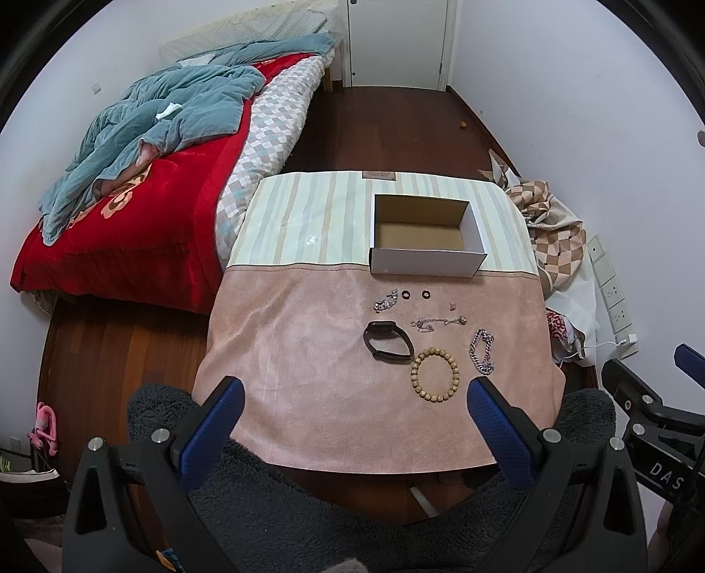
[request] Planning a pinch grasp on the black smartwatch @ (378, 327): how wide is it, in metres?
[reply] About 0.067 metres.
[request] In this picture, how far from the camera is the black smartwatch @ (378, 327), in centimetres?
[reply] The depth is 36.8 centimetres.
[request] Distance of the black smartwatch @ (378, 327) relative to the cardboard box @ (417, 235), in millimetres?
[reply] ~201 millimetres
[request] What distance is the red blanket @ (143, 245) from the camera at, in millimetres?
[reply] Close to 482 millimetres.
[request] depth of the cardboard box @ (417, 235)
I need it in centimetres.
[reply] Maybe 47.0 centimetres.
